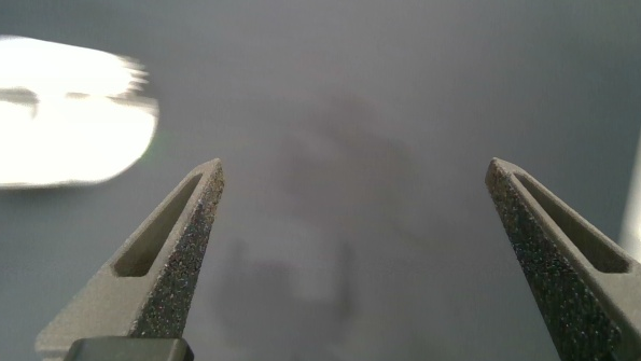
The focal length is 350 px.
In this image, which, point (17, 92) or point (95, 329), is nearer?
point (95, 329)

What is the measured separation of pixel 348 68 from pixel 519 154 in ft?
0.705

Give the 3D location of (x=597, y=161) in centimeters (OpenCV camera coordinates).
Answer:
(32.5, -2.3, 40.5)

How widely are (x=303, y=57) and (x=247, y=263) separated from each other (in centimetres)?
21.8

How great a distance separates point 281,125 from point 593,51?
1.333ft

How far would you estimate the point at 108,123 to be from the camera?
0.321 m

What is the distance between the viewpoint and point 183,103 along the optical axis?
0.342 m

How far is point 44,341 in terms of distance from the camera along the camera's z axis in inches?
2.51

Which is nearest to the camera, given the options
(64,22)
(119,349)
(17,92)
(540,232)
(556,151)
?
(119,349)

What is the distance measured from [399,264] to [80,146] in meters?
0.317

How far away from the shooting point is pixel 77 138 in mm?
315

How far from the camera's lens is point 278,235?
1.092 feet

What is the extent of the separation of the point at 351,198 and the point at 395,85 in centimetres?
13.6

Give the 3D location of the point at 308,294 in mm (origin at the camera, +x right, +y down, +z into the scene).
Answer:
(-11, 107, 327)

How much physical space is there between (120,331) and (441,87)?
0.392m

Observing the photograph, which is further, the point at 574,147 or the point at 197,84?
the point at 574,147

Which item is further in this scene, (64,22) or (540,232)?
(64,22)

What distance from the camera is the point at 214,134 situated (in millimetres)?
341

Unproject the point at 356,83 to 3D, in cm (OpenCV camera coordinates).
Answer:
(3.8, -10.4, 37.6)

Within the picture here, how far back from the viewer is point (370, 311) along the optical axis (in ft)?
1.091

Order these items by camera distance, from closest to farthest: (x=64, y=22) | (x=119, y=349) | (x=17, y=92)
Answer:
(x=119, y=349) → (x=17, y=92) → (x=64, y=22)

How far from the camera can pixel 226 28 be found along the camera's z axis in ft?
1.197

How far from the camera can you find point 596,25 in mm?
448
